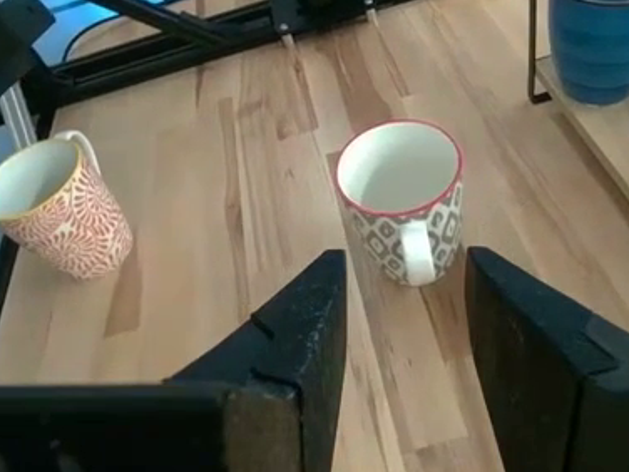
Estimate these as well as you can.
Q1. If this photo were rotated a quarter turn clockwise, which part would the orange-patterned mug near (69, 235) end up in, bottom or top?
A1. top

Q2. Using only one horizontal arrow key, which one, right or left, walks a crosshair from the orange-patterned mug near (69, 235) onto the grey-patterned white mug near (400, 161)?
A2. right

